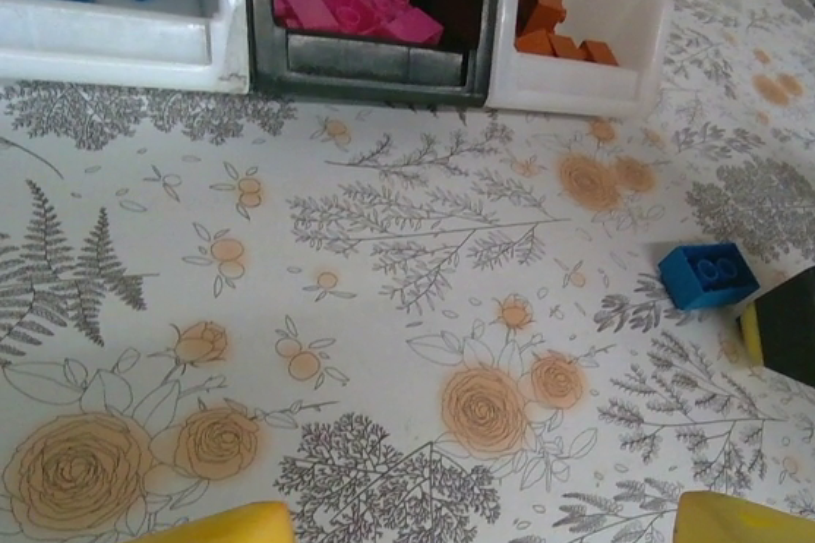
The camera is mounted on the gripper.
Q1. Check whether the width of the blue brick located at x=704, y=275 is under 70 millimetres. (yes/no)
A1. Yes.

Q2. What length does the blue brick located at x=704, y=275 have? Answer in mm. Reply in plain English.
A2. I'd say 54 millimetres.

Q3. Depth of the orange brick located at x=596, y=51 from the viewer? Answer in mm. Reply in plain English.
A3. Around 364 millimetres.

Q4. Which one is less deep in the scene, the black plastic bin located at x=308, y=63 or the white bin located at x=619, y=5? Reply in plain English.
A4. Pretty sure it's the black plastic bin.

